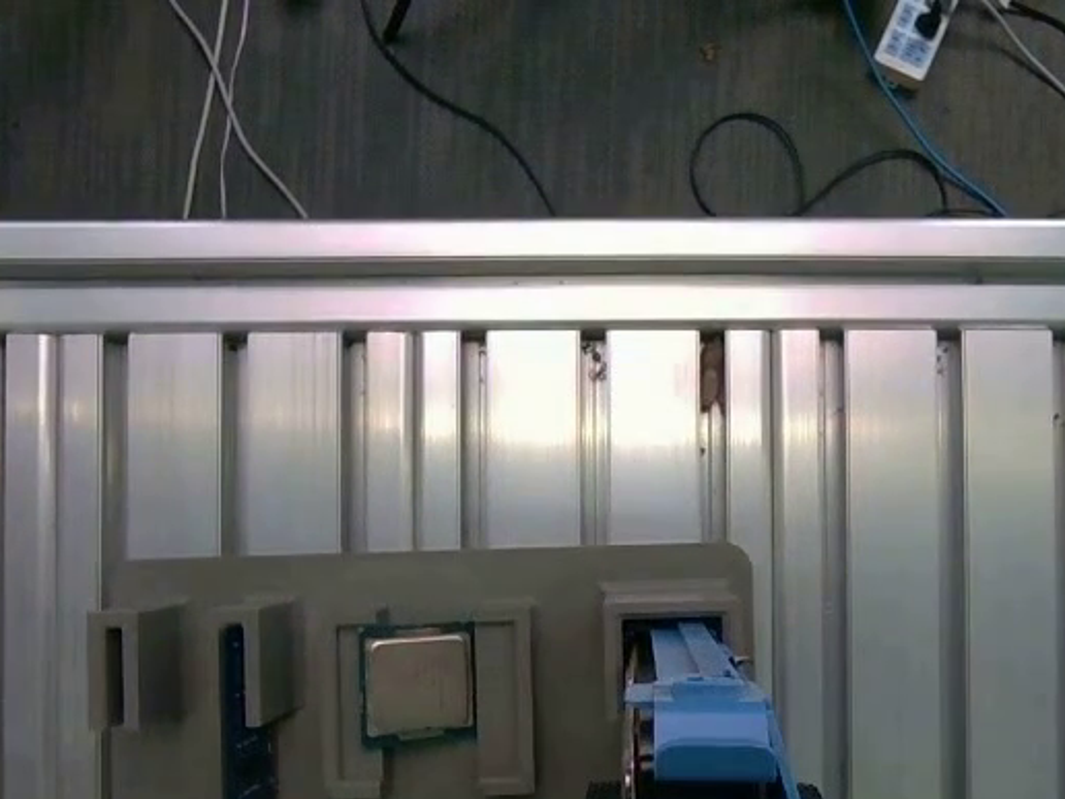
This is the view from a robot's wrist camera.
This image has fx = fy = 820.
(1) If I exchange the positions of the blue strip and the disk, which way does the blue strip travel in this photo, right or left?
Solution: Right
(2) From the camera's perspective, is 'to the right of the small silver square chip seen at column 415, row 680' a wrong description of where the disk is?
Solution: No
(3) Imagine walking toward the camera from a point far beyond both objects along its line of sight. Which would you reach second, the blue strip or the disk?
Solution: The disk
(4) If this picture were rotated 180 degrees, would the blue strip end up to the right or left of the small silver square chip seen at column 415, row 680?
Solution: Right
